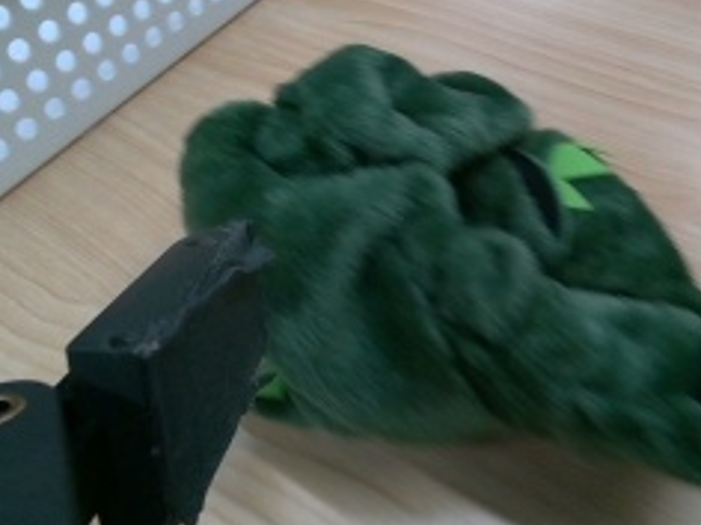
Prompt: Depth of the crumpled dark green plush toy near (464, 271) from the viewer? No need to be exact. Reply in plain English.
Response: The camera is 16 centimetres from the crumpled dark green plush toy near (464, 271).

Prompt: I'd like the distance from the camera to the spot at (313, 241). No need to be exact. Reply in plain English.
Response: I'd estimate 17 centimetres.

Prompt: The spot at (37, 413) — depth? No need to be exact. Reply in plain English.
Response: That's 7 centimetres.

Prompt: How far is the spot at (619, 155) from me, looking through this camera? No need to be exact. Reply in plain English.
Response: 27 centimetres or so.

